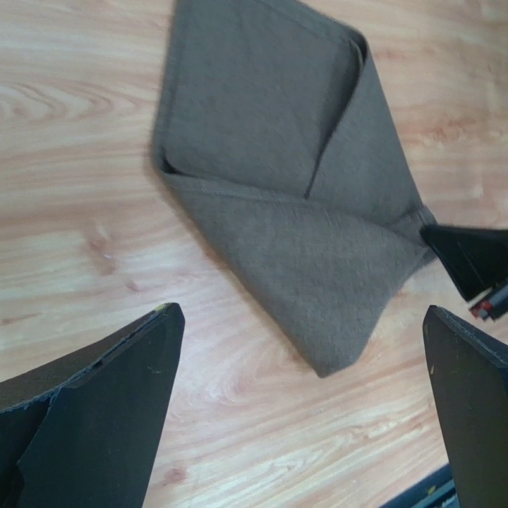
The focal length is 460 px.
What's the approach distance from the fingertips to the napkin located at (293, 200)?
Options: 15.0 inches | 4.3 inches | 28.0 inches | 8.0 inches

8.0 inches

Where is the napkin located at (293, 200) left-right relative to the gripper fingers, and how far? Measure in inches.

0.4 inches left

